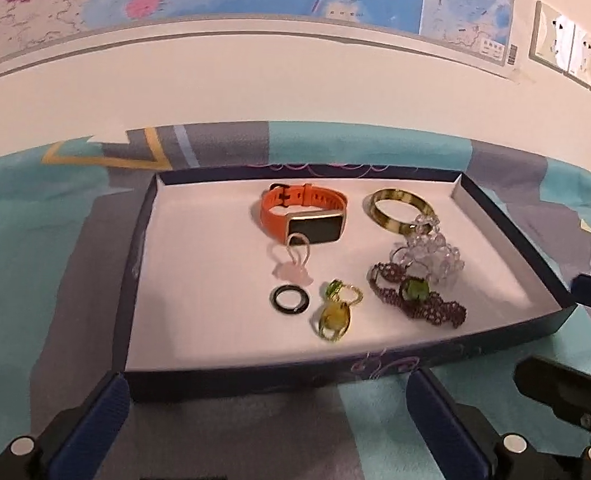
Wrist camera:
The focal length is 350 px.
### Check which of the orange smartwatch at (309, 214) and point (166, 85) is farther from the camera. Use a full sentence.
As for the orange smartwatch at (309, 214) and point (166, 85), the farther away is point (166, 85).

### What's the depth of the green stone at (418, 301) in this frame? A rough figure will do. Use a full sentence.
The distance between the lens and the green stone at (418, 301) is 21 cm.

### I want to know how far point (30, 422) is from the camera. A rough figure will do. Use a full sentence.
Point (30, 422) lies at roughly 12 cm from the camera.

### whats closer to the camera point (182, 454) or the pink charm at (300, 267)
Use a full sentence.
Comparing point (182, 454) and the pink charm at (300, 267), the smaller distance from the camera belongs to point (182, 454).

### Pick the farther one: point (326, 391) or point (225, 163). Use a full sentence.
Comparing point (326, 391) with point (225, 163), the object at greater depth is point (225, 163).

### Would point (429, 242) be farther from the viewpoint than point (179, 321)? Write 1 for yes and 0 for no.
1

